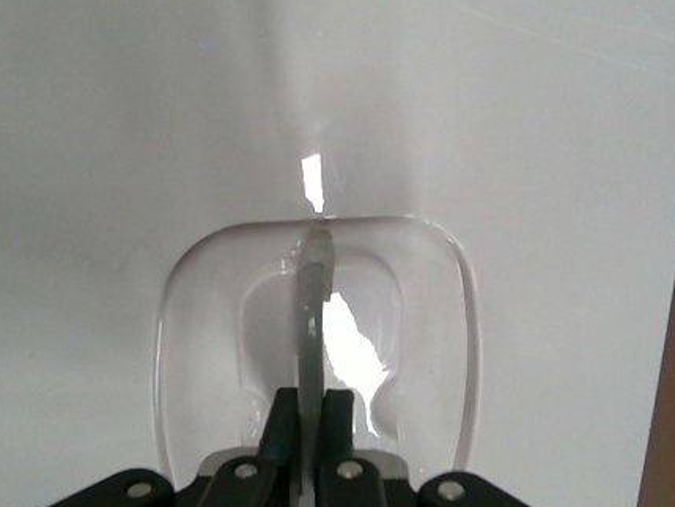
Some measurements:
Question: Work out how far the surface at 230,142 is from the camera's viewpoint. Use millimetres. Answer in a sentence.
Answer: The surface at 230,142 sits 158 millimetres from the camera.

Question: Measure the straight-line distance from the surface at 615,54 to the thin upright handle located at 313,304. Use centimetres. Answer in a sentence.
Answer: Measured point to point, the surface at 615,54 and the thin upright handle located at 313,304 are 10.5 centimetres apart.

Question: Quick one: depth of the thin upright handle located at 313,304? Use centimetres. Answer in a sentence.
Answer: The camera sees the thin upright handle located at 313,304 at a depth of 16.2 centimetres.

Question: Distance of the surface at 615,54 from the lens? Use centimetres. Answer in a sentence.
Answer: The range from the camera to the surface at 615,54 is 15.8 centimetres.

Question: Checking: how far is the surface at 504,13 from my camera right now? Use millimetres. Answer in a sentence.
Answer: In camera coordinates, the surface at 504,13 has a depth of 153 millimetres.

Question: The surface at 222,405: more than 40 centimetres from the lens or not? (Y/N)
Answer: N

